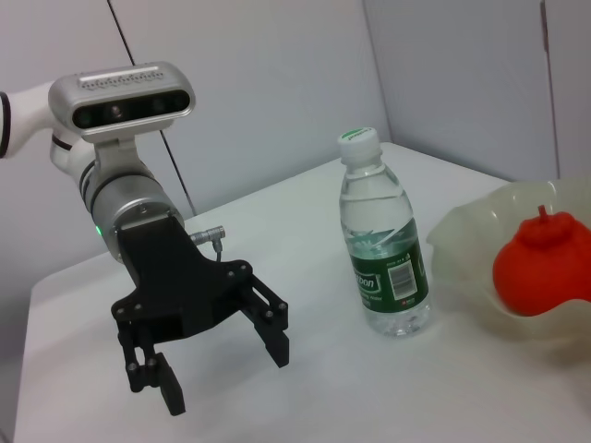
From the viewpoint of this photo, the bottle @ (383, 249) is 0.45 m away.
Along the camera's viewing axis, the surface at (299, 230) is 0.73 m out.
From the viewpoint of this photo, the surface at (137, 233) is 0.42 m away.
In camera coordinates, the surface at (218, 212) has a depth of 0.87 m.
From where the picture was taken, the surface at (547, 369) is about 0.41 m away.
